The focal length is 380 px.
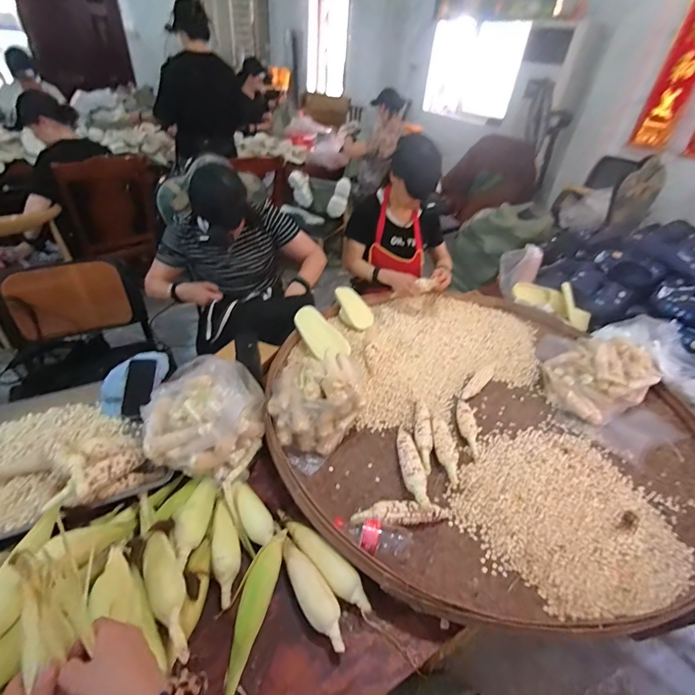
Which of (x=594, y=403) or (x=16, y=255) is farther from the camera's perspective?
(x=16, y=255)

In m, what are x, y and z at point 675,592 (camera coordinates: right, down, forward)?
(0.666, 0.498, 0.775)

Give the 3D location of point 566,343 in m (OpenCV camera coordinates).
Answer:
(0.848, -0.014, 1.475)

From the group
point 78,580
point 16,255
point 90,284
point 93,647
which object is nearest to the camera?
point 93,647

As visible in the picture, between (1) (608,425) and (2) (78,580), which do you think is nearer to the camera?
(2) (78,580)

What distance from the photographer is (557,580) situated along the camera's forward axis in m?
0.779

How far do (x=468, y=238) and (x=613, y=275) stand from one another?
1089 millimetres

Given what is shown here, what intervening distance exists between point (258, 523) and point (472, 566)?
0.454 meters

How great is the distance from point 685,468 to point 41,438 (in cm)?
168.7

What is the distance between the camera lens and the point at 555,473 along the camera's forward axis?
0.983 m

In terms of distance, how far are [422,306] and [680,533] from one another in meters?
1.025

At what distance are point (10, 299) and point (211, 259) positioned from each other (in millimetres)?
748

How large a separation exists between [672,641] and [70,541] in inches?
74.79

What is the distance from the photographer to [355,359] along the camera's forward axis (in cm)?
122.2

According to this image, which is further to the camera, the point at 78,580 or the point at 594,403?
the point at 594,403

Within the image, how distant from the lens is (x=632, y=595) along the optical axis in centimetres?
77.6

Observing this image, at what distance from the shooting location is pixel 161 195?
150.5cm

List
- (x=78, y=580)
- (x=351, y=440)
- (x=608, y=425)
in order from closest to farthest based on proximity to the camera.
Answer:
(x=78, y=580) < (x=351, y=440) < (x=608, y=425)

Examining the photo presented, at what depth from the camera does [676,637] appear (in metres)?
1.345

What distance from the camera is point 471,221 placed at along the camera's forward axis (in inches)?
103.35

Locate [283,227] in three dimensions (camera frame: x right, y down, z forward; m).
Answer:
(-0.242, -0.455, 1.453)

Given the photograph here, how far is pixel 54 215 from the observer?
6.518ft

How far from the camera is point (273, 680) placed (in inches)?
25.10
